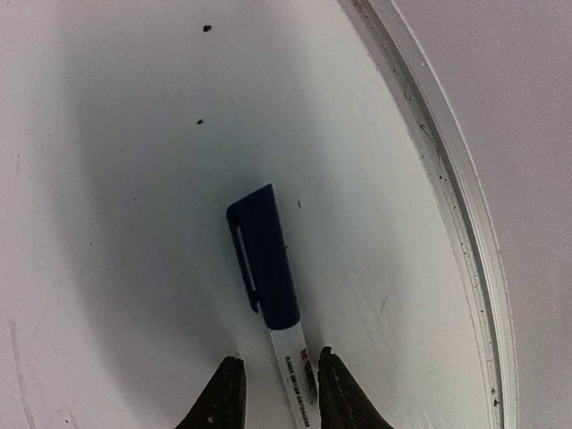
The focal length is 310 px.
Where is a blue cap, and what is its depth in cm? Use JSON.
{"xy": [253, 218], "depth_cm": 9.1}
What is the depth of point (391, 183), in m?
0.096
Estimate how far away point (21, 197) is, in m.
0.091
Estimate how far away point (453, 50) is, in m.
0.083
